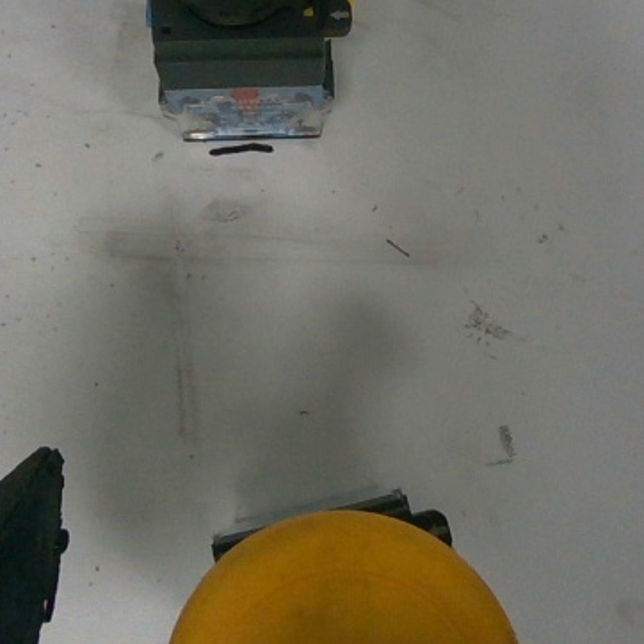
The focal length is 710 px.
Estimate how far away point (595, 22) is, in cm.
16.6
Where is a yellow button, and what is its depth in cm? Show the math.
Pixel: (337, 609)
Opposite edges: (185, 610), (500, 610)
Apparent size = 500 - 185 = 315 px
Physical size ~ 3.3 cm
Distance = focal length * physical size / apparent size = 710 * 3.3 / 315 = 7.4 cm
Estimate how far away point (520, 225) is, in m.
0.156
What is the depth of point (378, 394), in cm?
15.0
